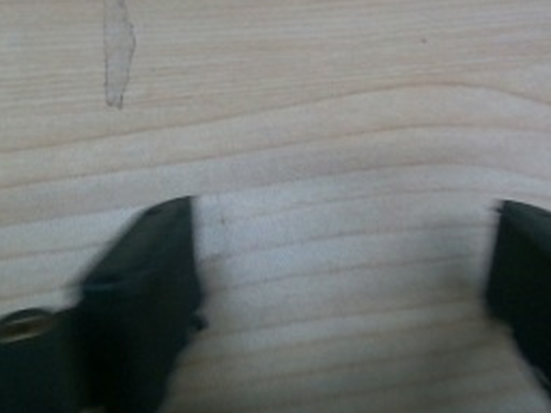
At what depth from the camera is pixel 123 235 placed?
8.5 centimetres

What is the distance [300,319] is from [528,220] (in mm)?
60

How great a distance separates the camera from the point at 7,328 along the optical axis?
0.221 ft

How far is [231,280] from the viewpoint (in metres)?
0.125

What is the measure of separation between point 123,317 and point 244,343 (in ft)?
0.182

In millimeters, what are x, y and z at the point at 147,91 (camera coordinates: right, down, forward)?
(-39, -36, 148)

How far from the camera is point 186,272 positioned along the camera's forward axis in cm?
8.8

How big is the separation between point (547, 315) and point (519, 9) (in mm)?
132

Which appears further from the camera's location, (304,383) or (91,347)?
(304,383)

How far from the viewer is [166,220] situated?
9.0cm

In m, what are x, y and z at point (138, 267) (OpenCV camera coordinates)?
(-0.021, 0.009, 0.073)

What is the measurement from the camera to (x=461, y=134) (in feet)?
0.467

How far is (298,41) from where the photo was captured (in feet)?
0.512

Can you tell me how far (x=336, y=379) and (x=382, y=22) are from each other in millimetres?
118

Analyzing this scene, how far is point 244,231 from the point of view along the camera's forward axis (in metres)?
0.130

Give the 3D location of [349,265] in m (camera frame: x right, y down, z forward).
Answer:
(0.020, 0.016, 0.126)

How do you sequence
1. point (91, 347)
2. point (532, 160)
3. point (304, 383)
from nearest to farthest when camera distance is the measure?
point (91, 347) → point (304, 383) → point (532, 160)

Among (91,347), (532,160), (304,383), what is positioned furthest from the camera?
(532,160)

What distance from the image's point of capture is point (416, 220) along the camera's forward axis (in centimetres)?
13.1

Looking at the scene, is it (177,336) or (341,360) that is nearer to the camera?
(177,336)

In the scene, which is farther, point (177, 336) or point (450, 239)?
point (450, 239)

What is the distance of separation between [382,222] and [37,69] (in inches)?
4.59
